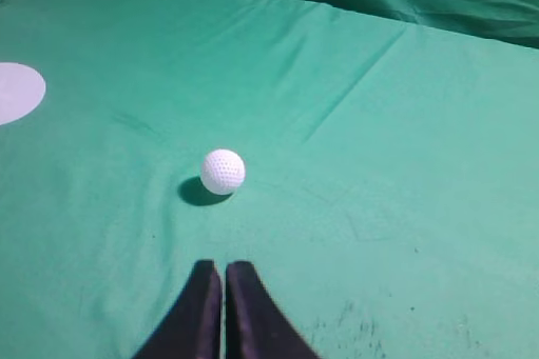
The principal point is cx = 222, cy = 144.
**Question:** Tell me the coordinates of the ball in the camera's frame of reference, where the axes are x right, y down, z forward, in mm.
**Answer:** 1, 22, 428

